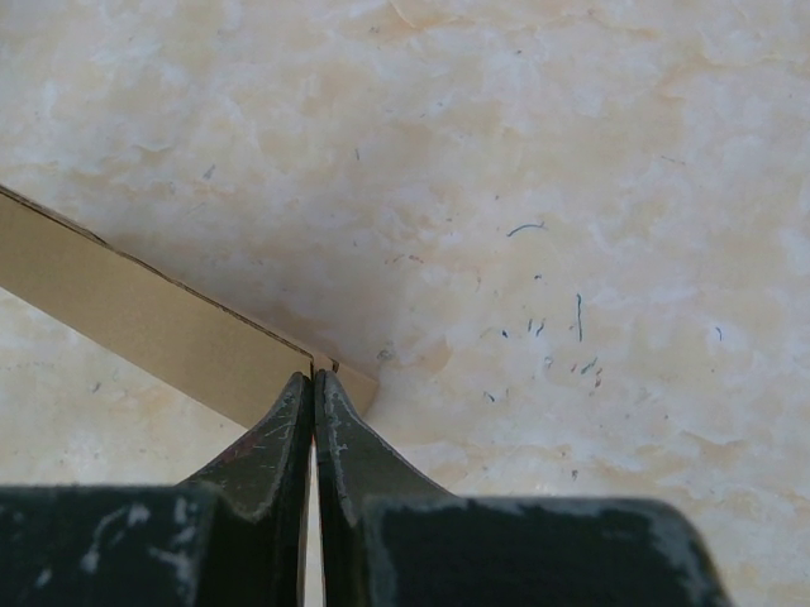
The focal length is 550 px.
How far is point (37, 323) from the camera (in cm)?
33.5
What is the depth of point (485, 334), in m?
0.29
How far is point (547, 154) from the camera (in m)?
0.30
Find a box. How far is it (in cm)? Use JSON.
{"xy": [204, 348], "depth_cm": 16.8}
